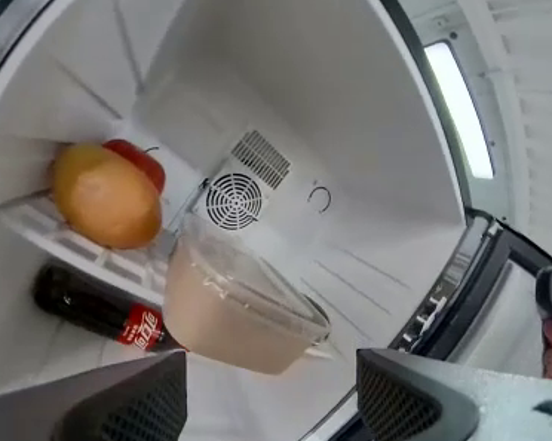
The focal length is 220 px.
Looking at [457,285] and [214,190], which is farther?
[214,190]

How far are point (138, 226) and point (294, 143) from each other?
0.856 ft

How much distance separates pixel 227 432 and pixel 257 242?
0.279 meters

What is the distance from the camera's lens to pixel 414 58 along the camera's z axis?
13.1 centimetres

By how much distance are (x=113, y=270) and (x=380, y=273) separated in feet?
0.992

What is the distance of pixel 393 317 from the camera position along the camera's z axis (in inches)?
9.53

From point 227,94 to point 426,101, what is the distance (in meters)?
0.230

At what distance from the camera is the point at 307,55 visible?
0.184 m

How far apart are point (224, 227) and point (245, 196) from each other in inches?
2.10

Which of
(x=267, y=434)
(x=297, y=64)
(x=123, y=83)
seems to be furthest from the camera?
(x=267, y=434)

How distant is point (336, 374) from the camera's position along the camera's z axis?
0.801 ft

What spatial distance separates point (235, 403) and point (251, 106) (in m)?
0.438

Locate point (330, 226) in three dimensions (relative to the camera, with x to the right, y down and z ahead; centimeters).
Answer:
(9.7, 1.0, 39.5)

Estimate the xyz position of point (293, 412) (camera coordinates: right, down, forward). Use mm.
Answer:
(25, 264, 245)

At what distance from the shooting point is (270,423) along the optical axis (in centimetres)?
24.8

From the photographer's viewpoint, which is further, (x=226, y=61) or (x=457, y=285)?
(x=226, y=61)

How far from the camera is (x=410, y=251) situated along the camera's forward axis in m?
0.273

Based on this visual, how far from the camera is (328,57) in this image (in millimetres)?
171

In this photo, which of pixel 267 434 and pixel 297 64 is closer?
pixel 297 64

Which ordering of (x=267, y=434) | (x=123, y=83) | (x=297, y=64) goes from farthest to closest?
(x=267, y=434) → (x=297, y=64) → (x=123, y=83)

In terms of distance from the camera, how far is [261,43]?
20.1 centimetres

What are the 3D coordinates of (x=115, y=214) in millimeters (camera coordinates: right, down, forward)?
(-102, -6, 125)

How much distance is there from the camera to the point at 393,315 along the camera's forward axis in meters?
0.244
